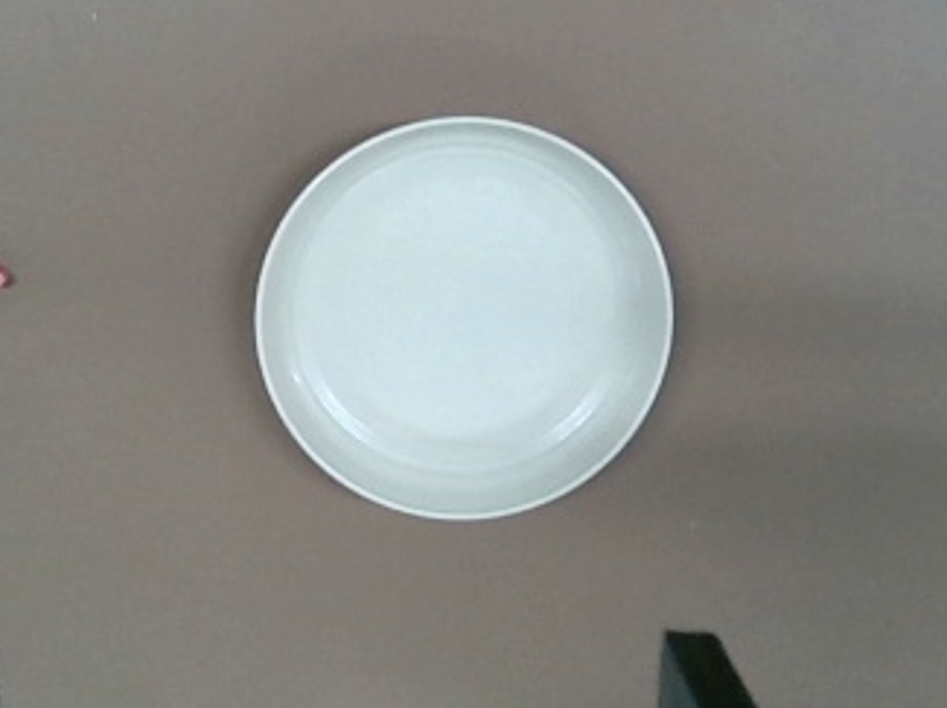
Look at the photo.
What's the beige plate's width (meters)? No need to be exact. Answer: It's about 0.20 m across.
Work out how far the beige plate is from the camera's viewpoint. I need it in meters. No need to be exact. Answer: Looks like 0.56 m.
